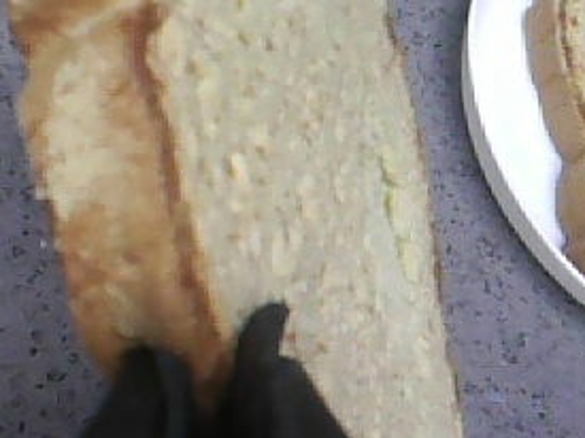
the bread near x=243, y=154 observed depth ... 5.1 inches
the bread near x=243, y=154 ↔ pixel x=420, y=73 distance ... 8.8 inches
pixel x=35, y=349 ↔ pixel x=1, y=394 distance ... 0.6 inches
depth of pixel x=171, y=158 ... 4.5 inches
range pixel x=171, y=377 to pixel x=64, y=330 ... 6.5 inches
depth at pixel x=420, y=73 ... 13.5 inches
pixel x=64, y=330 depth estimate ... 10.7 inches
